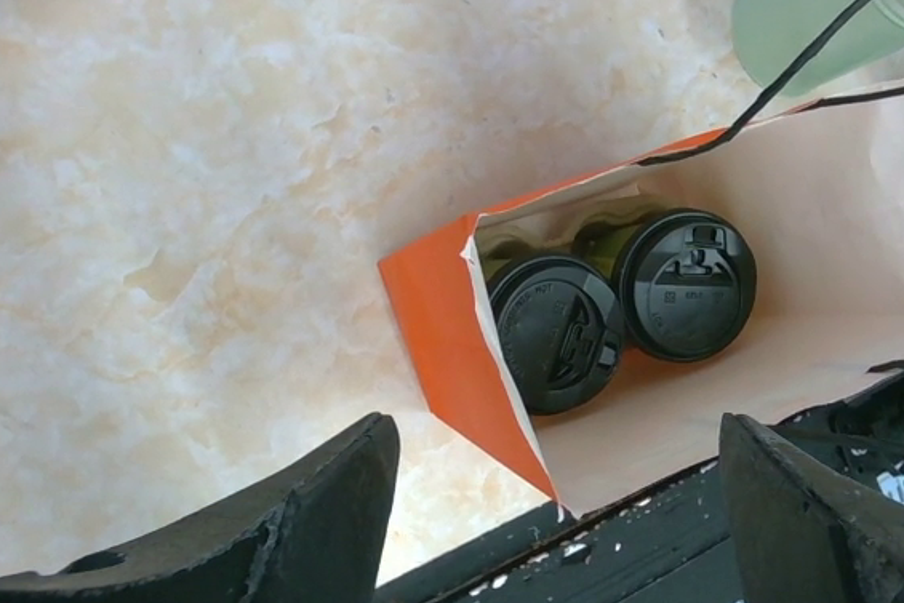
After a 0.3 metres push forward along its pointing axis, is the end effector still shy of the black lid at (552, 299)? nope
